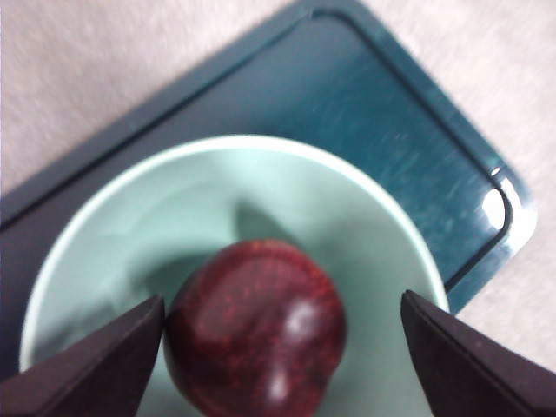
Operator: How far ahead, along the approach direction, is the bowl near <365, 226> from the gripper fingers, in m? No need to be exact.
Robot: 0.02 metres
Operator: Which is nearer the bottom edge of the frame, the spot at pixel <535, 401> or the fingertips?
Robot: the spot at pixel <535, 401>
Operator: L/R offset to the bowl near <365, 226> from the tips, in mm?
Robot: right 27 millimetres
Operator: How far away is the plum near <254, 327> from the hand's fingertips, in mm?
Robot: 17 millimetres
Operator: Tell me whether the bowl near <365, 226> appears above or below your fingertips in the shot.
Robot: above
